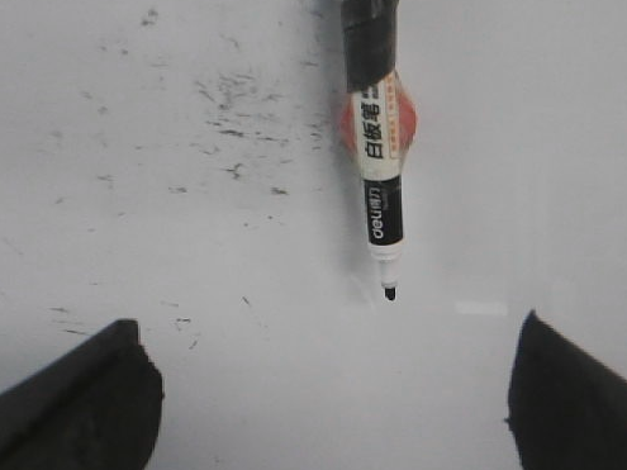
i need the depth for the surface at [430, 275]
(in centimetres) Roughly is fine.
28
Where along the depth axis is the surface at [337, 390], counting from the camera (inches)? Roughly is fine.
12
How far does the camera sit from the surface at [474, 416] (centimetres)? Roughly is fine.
32
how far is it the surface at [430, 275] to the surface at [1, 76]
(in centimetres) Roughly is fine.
19
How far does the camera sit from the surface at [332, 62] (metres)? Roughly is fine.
0.23
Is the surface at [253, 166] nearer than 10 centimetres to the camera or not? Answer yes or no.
no
